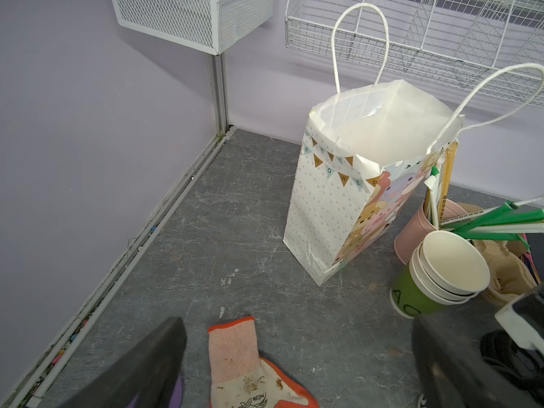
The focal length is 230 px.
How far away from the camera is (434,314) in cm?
38.8

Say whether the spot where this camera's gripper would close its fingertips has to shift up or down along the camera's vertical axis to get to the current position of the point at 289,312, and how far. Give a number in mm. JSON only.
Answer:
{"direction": "down", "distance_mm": 120}

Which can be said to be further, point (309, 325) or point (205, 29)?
point (309, 325)

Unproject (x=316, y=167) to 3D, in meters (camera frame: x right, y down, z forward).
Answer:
(0.059, -0.044, 0.293)

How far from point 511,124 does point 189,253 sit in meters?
0.797

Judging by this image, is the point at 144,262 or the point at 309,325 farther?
the point at 144,262

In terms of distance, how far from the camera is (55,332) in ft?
1.275

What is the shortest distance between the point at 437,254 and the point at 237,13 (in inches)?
17.20

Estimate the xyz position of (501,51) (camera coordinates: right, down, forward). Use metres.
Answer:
(0.484, -0.301, 0.436)

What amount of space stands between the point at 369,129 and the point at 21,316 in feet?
1.880

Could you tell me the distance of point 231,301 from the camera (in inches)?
15.36

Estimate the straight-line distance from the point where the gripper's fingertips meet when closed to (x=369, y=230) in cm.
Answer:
26.9

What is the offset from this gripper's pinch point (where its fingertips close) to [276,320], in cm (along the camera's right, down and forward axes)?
(0.1, 12.8, 27.9)

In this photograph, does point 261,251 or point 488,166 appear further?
point 488,166

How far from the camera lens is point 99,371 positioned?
1.075 ft

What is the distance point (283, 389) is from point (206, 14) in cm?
45.2

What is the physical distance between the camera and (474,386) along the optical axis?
59 mm

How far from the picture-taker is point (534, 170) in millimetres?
563

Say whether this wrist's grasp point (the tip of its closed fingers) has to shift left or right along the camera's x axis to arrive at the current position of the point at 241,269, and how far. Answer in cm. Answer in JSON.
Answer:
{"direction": "left", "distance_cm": 6.1}

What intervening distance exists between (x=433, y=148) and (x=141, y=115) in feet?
1.565

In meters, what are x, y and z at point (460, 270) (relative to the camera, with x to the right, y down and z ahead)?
(0.265, 0.087, 0.300)

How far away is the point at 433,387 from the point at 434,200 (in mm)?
314

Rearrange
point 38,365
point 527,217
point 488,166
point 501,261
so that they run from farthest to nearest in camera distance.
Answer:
point 488,166 → point 501,261 → point 38,365 → point 527,217

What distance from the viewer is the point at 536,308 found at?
159 mm

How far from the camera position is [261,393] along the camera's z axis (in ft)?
0.978

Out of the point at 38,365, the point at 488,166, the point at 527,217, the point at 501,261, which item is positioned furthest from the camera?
the point at 488,166

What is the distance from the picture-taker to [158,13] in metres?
0.303
